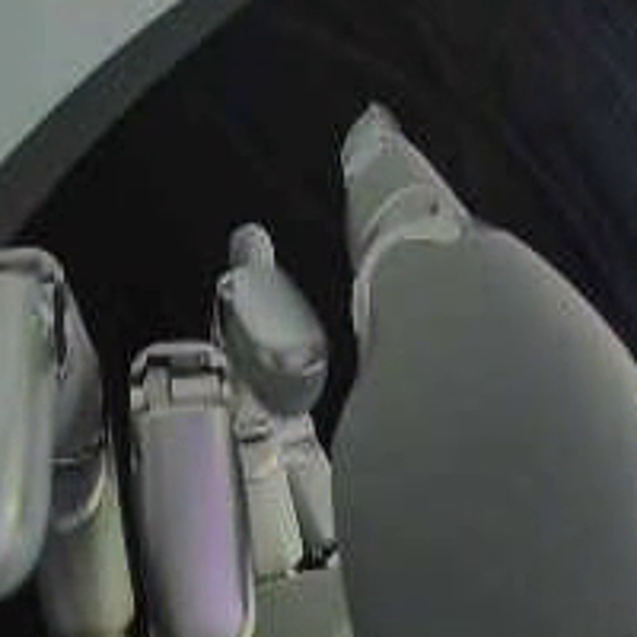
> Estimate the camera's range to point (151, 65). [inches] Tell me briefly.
The range from the camera to point (151, 65) is 12.1 inches.
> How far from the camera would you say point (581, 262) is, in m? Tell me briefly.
The camera sees point (581, 262) at a depth of 1.024 metres.
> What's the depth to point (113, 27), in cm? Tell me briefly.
The range from the camera to point (113, 27) is 21.9 centimetres.
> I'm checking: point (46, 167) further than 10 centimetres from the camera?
Yes.
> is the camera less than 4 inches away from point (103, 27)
No.
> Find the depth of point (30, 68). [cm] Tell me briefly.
From the viewpoint of this photo, point (30, 68) is 17.7 centimetres away.
